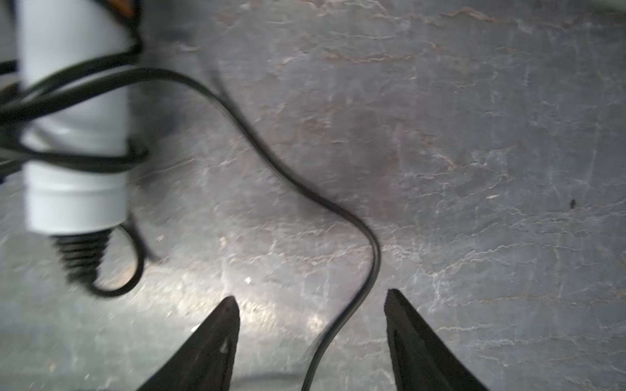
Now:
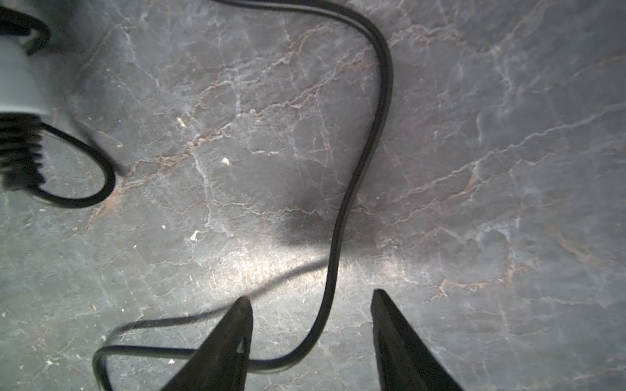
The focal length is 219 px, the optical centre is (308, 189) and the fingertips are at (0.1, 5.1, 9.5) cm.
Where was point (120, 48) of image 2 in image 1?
[195, 173]
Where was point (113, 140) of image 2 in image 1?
[155, 232]
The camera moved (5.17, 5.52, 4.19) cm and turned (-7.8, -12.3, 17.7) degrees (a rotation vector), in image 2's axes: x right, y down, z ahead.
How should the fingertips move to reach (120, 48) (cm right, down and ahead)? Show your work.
In image 1: (195, 173)
Lens distortion: small
Corrected for the turn = (195, 173) rotated by (7.8, 12.3, -17.7) degrees = (244, 171)
Disparity in x = 244 − 120 = 124 px
Pixels from centre = 244 − 308 = -64 px
Depth = (focal length × move right − pixels from centre × move ahead) ÷ disparity = (219 × 5.17 − (-64) × 4.19) ÷ 124 = (1132.23 − (-268.16)) ÷ 124 = 1400.39 ÷ 124 = 11.3 cm
Right of the camera ≈ -9.7 cm
Down from the camera ≈ -6.8 cm
From the fingertips = (right, down, depth) − fingertips = (-9.7, -6.8, 11.3) − (0.1, 5.1, 9.5) = (-9.8, -11.9, 1.8) cm
Would the fingertips close on that exact spot? no
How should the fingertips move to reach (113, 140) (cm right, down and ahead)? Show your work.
In image 1: (155, 232)
Lens distortion: small
Corrected for the turn = (155, 232) rotated by (7.8, 12.3, -17.7) degrees = (232, 231)
Disparity in x = 232 − 113 = 119 px
Pixels from centre = 232 − 308 = -76 px
Depth = (focal length × move right − pixels from centre × move ahead) ÷ disparity = (219 × 5.17 − (-76) × 4.19) ÷ 119 = (1132.23 − (-318.44)) ÷ 119 = 1450.67 ÷ 119 = 12.2 cm
Right of the camera ≈ -10.9 cm
Down from the camera ≈ -2.5 cm
From the fingertips = (right, down, depth) − fingertips = (-10.9, -2.5, 12.2) − (0.1, 5.1, 9.5) = (-11.0, -7.6, 2.7) cm
Would the fingertips close on that exact spot? no
